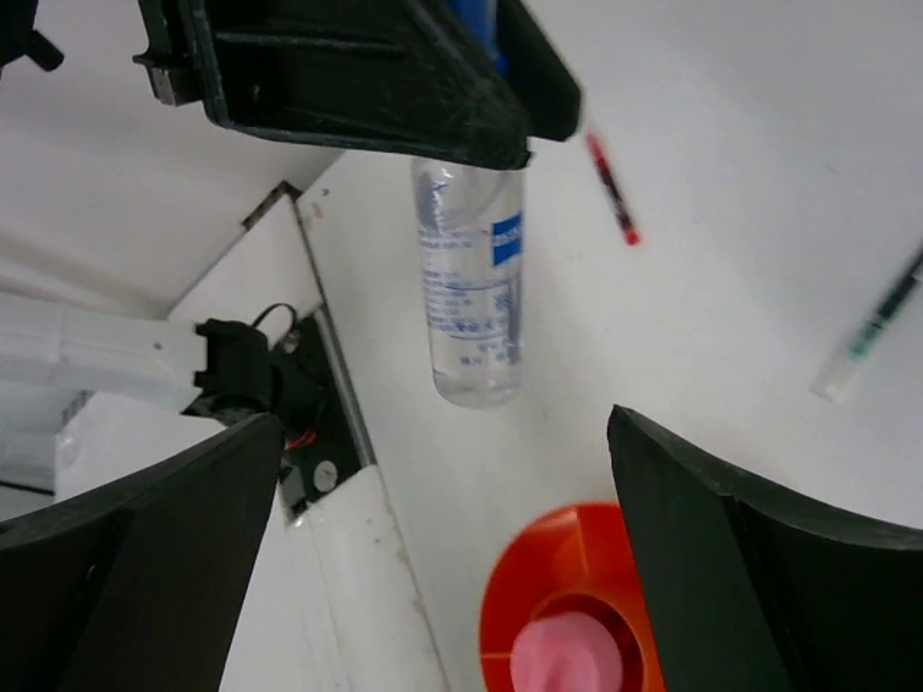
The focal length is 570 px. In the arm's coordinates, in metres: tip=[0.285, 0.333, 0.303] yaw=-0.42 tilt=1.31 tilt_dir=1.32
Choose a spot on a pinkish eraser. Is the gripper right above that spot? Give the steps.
Pinkish eraser: at (566, 652)
Where the gripper would land: (689, 515)
Error right in the picture ≈ -0.027 m
Error up in the picture ≈ -0.067 m
Picture right, in the arm's axes = (cos(yaw), sin(yaw)) = (cos(-0.42), sin(-0.42)) = (0.913, -0.408)
Picture up, in the arm's axes = (-sin(yaw), cos(yaw)) = (0.408, 0.913)
Move = error right · picture right + error up · picture up = -0.027 · (0.913, -0.408) + (-0.067) · (0.408, 0.913) = (-0.052, -0.050) m
New position = tip + move = (0.285, 0.333) + (-0.052, -0.050) = (0.233, 0.283) m
Length of the move = √((-0.052)² + (-0.050)²) = 0.072 m
Lined up (within 0.02 m)? 0.072 ≥ 0.02, so no
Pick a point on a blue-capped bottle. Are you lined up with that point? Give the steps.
Blue-capped bottle: at (469, 208)
Where the gripper would land: (689, 515)
Error right in the picture ≈ 0.015 m, ignoring height (the point only appears left of the landing spot because of the viewpoint)
Error up in the picture ≈ 0.056 m
Picture right, in the arm's axes = (cos(yaw), sin(yaw)) = (cos(-0.42), sin(-0.42)) = (0.913, -0.408)
Picture up, in the arm's axes = (-sin(yaw), cos(yaw)) = (0.408, 0.913)
Move = error right · picture right + error up · picture up = 0.015 · (0.913, -0.408) + 0.056 · (0.408, 0.913) = (0.037, 0.045) m
New position = tip + move = (0.285, 0.333) + (0.037, 0.045) = (0.322, 0.378) m
Length of the move = √(0.037² + 0.045²) = 0.058 m
Lined up (within 0.02 m)? 0.058 ≥ 0.02, so no
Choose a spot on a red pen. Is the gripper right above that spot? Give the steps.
Red pen: at (597, 152)
Where the gripper would land: (689, 515)
Error right in the picture ≈ -0.025 m
Error up in the picture ≈ 0.297 m
Picture right, in the arm's axes = (cos(yaw), sin(yaw)) = (cos(-0.42), sin(-0.42)) = (0.913, -0.408)
Picture up, in the arm's axes = (-sin(yaw), cos(yaw)) = (0.408, 0.913)
Move = error right · picture right + error up · picture up = -0.025 · (0.913, -0.408) + 0.297 · (0.408, 0.913) = (0.098, 0.281) m
New position = tip + move = (0.285, 0.333) + (0.098, 0.281) = (0.383, 0.614) m
Length of the move = √(0.098² + 0.281²) = 0.298 m
Lined up (within 0.02 m)? 0.298 ≥ 0.02, so no
